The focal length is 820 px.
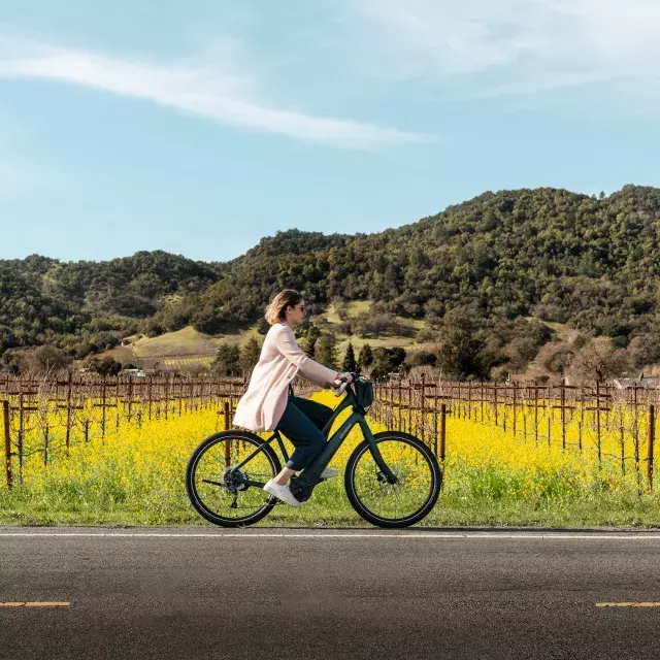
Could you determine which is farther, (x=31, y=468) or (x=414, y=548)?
(x=31, y=468)

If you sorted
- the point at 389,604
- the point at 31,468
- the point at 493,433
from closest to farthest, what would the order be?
the point at 389,604, the point at 31,468, the point at 493,433

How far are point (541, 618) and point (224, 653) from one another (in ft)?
7.09

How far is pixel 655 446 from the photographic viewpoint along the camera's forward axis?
80.1ft

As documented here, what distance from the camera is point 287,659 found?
468 cm

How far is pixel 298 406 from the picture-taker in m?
7.93

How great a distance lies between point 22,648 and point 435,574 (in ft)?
10.6

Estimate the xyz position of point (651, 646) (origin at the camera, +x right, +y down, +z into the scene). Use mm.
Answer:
(1930, 1899, 4938)

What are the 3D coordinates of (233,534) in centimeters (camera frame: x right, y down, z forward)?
(-101, 215, 864)

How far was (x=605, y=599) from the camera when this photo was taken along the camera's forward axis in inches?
235

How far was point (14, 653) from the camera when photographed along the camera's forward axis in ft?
15.7

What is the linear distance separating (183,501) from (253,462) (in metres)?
2.91

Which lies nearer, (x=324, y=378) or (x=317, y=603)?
(x=317, y=603)

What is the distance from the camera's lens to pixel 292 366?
25.1ft

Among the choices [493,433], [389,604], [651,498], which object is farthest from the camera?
[493,433]

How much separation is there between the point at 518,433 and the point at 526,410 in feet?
59.5

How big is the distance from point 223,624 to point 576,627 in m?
2.28

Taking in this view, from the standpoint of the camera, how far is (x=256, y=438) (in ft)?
26.4

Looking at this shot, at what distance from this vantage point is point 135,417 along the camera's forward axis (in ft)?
115

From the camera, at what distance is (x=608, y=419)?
34.7m

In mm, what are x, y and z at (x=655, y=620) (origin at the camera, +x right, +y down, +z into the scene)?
(2162, 1929, 5461)

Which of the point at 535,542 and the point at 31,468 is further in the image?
the point at 31,468

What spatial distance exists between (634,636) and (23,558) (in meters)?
5.17
